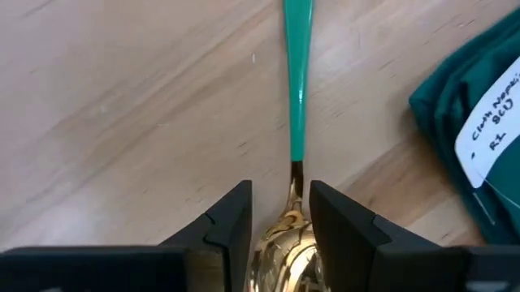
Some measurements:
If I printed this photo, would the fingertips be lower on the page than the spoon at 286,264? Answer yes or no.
no
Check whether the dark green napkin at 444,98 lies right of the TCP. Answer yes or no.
yes
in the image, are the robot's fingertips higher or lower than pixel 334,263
higher
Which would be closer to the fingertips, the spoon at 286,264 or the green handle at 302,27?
the spoon
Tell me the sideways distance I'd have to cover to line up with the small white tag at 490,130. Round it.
right: 8 cm
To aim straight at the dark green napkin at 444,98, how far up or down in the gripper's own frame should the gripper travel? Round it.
up: 4 cm
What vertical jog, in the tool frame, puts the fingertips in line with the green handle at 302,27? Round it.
up: 6 cm
